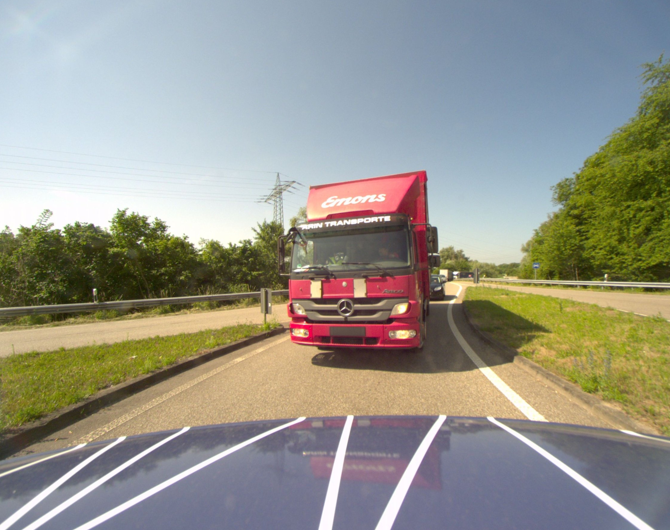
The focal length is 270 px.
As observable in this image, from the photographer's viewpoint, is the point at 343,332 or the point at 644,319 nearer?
the point at 343,332

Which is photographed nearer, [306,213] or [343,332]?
[343,332]

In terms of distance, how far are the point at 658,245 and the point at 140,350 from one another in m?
32.9

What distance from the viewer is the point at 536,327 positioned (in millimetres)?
6904

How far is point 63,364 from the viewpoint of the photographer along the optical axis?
5663 mm

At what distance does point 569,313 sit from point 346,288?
921 cm

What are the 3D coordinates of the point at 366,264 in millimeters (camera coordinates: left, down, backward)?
(-655, -4, -5353)

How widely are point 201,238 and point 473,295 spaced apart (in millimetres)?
21713

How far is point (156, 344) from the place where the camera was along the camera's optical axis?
6.85 meters

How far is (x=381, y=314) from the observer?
396 cm

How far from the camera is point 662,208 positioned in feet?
62.6

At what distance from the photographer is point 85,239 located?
16.5 m

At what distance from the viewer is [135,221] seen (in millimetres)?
17010

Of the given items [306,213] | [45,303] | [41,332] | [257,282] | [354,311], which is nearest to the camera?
[354,311]

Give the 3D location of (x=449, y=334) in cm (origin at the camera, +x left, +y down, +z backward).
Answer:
(-312, 187, -711)

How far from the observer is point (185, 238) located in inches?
775

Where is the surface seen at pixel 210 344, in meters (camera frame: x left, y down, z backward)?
(2.68, 1.74, -6.07)

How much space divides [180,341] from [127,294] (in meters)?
16.1

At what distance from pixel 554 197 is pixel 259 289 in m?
52.4

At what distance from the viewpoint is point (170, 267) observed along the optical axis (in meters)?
20.1

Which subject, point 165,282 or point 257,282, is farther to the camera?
point 257,282

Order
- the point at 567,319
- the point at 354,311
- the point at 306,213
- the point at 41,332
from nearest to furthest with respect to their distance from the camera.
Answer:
the point at 354,311, the point at 306,213, the point at 567,319, the point at 41,332

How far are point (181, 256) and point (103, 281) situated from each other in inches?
167
